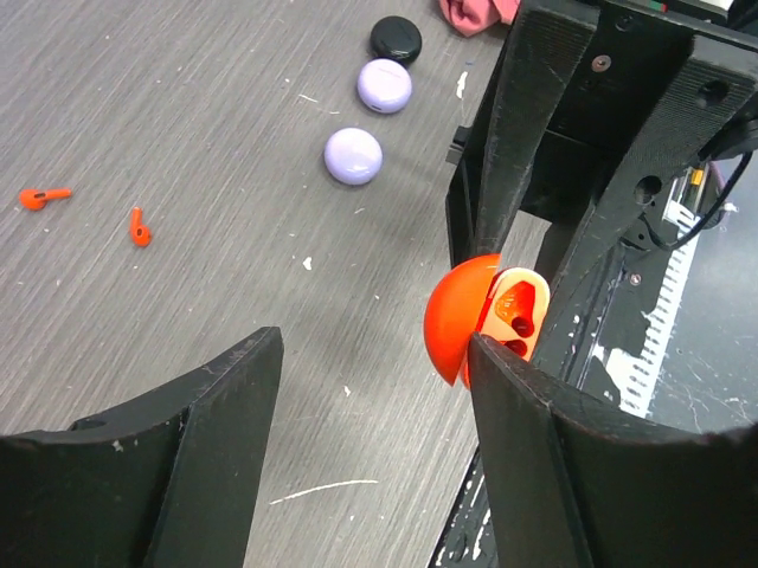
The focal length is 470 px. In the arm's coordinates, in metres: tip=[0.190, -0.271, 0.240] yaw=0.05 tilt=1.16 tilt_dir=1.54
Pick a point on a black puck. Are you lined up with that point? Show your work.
Black puck: at (396, 36)
Where the gripper would land if it went straight down: (325, 384)
Offset right in the image ≈ 0.051 m
Offset up in the image ≈ 0.314 m
Image right, in the arm's axes = (cos(yaw), sin(yaw)) = (cos(0.05), sin(0.05)) = (0.999, 0.050)
Image up, in the arm's axes = (-sin(yaw), cos(yaw)) = (-0.050, 0.999)
Move = offset right × image right + offset up × image up = 0.051 × (0.999, 0.050) + 0.314 × (-0.050, 0.999) = (0.035, 0.316) m
New position = tip + move = (0.190, -0.271) + (0.035, 0.316) = (0.225, 0.045) m
Distance to move = √(0.035² + 0.316²) = 0.318 m
Lined up (within 0.02 m)? 0.318 ≥ 0.02, so no
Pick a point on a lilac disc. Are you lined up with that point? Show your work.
Lilac disc: at (353, 150)
Where the gripper would land if it went straight down: (325, 384)
Offset right in the image ≈ 0.014 m
Offset up in the image ≈ 0.190 m
Image right, in the arm's axes = (cos(yaw), sin(yaw)) = (cos(0.05), sin(0.05)) = (0.999, 0.050)
Image up, in the arm's axes = (-sin(yaw), cos(yaw)) = (-0.050, 0.999)
Move = offset right × image right + offset up × image up = 0.014 × (0.999, 0.050) + 0.190 × (-0.050, 0.999) = (0.004, 0.191) m
New position = tip + move = (0.190, -0.271) + (0.004, 0.191) = (0.194, -0.080) m
Distance to move = √(0.004² + 0.191²) = 0.191 m
Lined up (within 0.02 m)? 0.191 ≥ 0.02, so no
